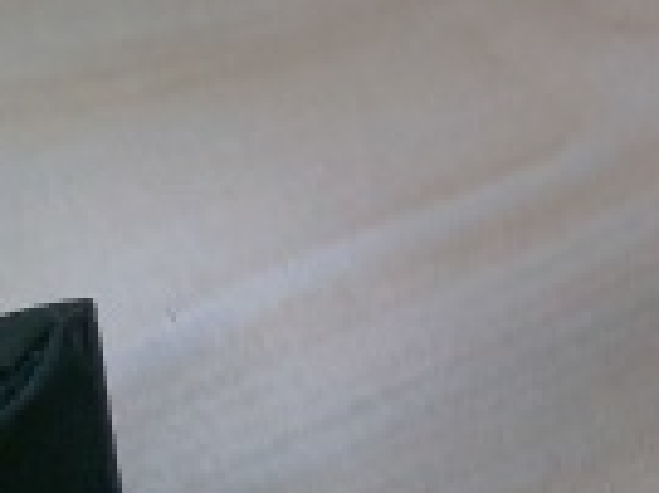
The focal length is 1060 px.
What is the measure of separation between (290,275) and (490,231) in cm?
2.4

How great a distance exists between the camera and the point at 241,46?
0.471 feet

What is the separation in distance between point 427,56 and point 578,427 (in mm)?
53

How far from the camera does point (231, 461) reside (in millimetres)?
117

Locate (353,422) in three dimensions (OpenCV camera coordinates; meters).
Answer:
(0.003, 0.019, 0.117)

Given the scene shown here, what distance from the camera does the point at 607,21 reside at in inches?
5.52

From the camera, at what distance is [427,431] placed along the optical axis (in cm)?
11.6

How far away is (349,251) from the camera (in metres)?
0.127

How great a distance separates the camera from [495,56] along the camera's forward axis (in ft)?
0.452

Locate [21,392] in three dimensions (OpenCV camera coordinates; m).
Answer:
(-0.022, 0.011, 0.082)

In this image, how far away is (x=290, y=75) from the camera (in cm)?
14.0

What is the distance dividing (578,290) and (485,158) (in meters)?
0.021

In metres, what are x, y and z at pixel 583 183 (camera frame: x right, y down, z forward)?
(0.031, -0.008, 0.128)

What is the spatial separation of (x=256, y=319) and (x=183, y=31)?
0.142 feet

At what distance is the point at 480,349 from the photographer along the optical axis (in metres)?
0.119

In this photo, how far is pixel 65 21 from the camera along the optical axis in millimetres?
149
